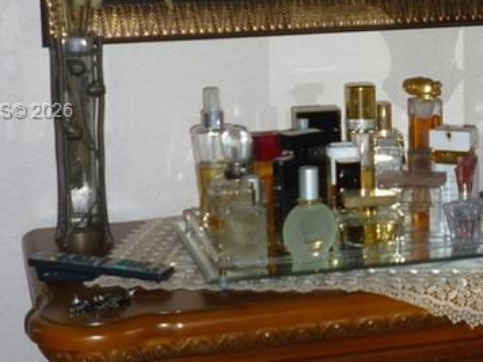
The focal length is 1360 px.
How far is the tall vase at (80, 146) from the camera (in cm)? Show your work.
Endpoints: (76, 36), (84, 257)
Physical size ≈ 27.4 cm
Size in the image = sqrt((84 - 76)^2 + (257 - 36)^2) = 221 px
Depth = focal length * physical size / size in the image = 1360 * 27.4 / 221 = 168.6 cm
